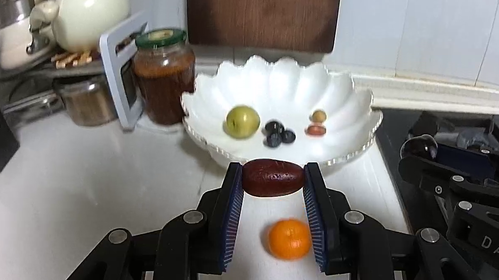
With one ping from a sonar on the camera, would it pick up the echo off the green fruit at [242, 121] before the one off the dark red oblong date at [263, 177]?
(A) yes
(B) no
B
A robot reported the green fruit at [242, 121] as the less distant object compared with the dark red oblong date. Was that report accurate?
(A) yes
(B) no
B
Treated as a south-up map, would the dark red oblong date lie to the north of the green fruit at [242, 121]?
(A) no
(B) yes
B
